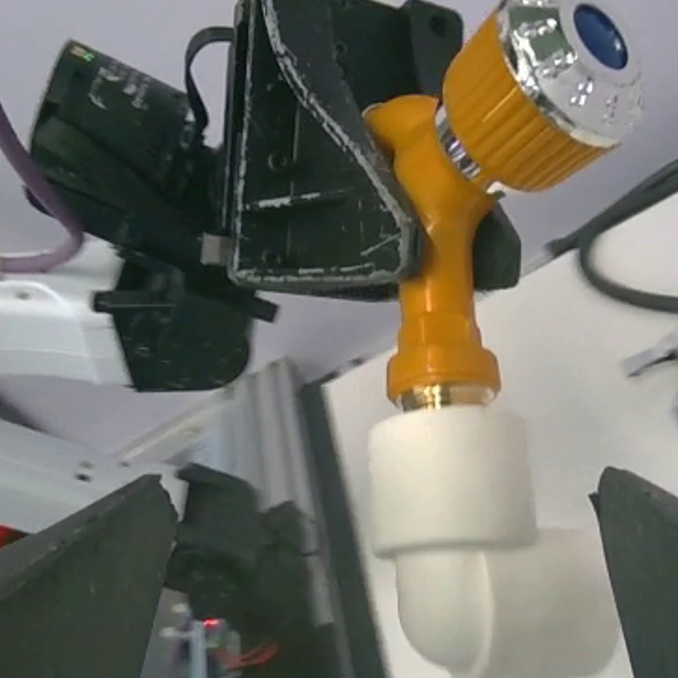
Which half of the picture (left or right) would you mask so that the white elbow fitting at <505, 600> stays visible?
left
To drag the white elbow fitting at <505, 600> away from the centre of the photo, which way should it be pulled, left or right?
right
